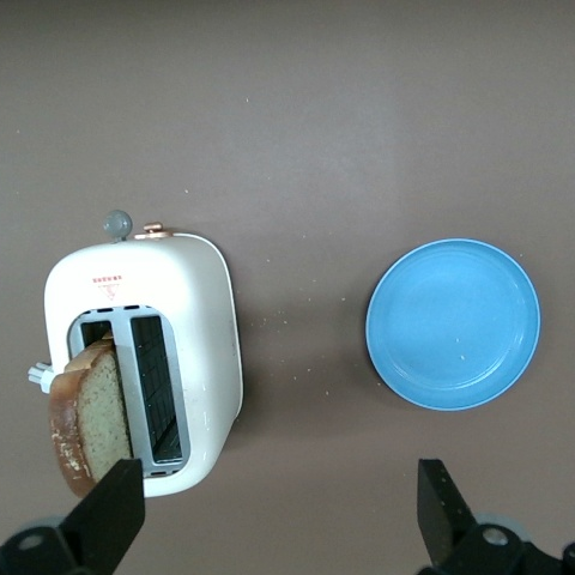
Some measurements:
* **required lateral move for the toaster:** Left.
* **fingertips to the bread slice at (88, 416):** 0.229 m.
* **jaw tips to the toaster forward along the tool axis:** 0.213 m.
